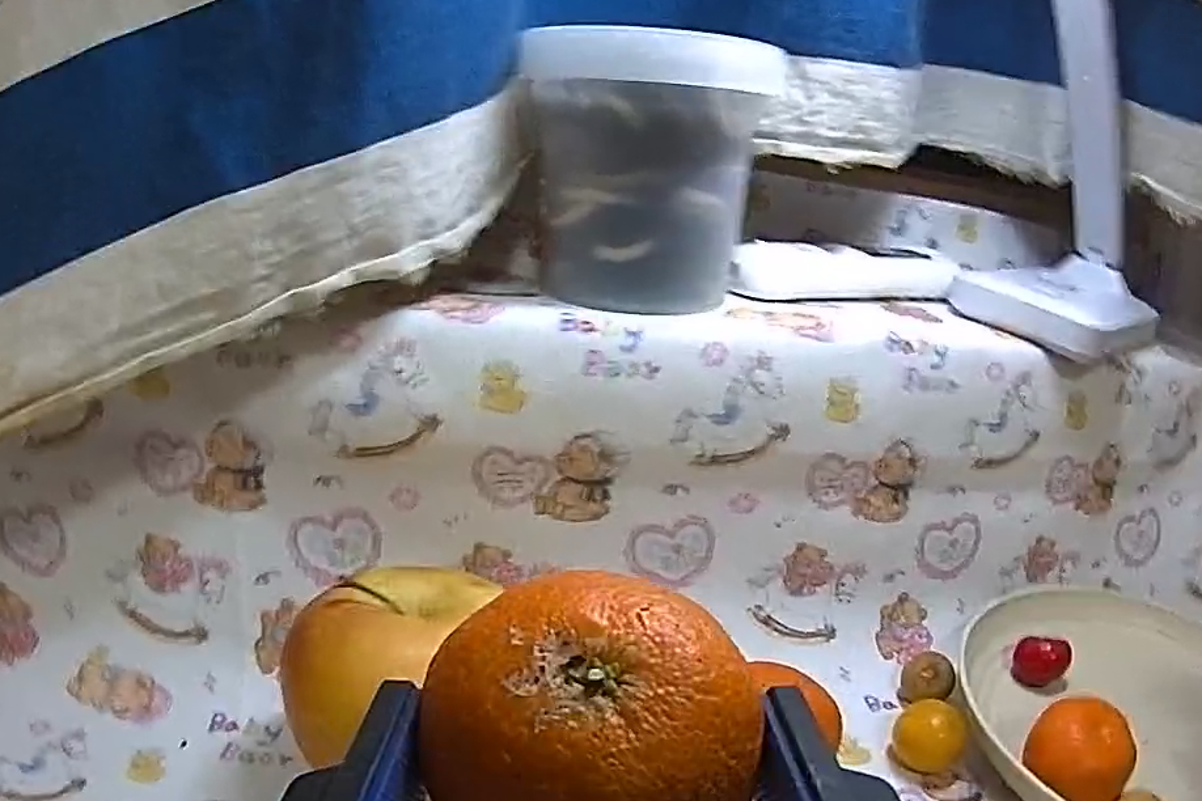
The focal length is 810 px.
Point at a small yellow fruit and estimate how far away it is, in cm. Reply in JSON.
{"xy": [931, 732], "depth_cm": 27.0}
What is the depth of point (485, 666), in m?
0.102
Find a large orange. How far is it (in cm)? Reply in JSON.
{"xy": [589, 715], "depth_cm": 9.6}
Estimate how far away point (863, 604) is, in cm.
34.4
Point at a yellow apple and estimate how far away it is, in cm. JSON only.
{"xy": [379, 626], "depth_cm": 22.7}
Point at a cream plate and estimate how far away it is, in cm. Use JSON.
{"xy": [1186, 685], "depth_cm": 30.6}
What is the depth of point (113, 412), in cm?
26.9
